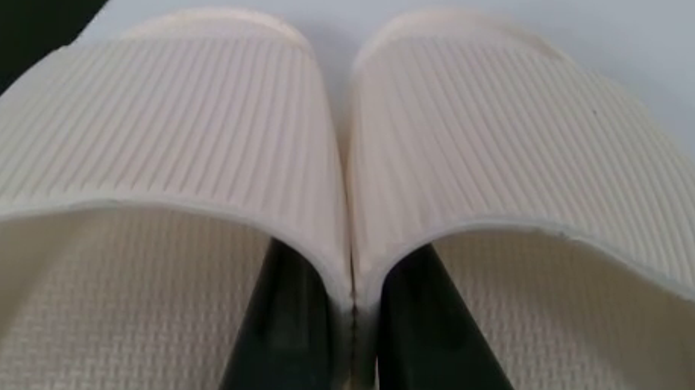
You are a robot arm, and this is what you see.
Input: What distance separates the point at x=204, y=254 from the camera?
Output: 16 centimetres
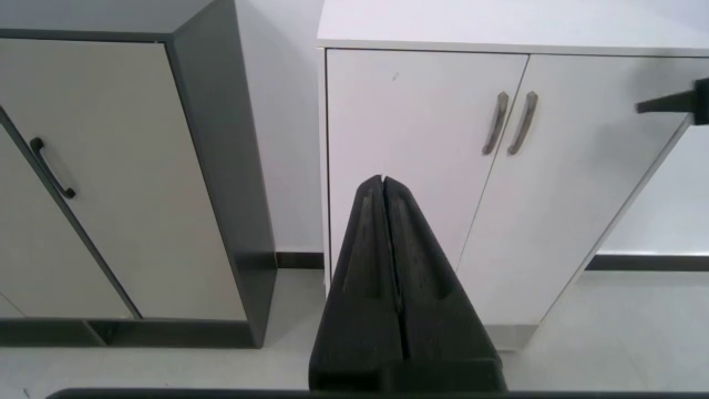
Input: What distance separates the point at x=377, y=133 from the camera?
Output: 56 centimetres
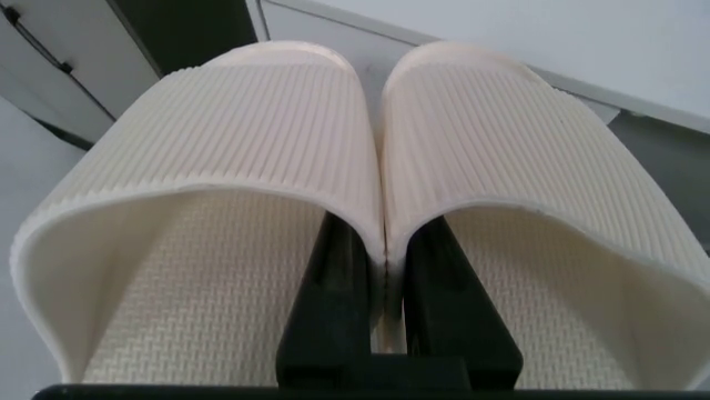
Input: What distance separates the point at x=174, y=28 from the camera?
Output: 48 centimetres
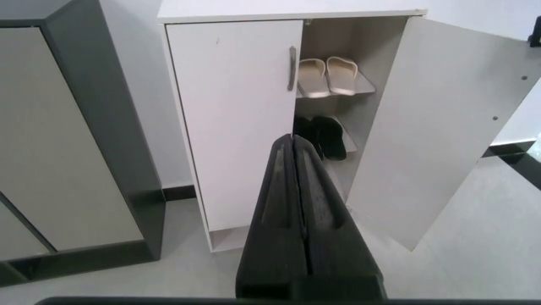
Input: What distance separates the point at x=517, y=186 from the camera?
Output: 137 centimetres
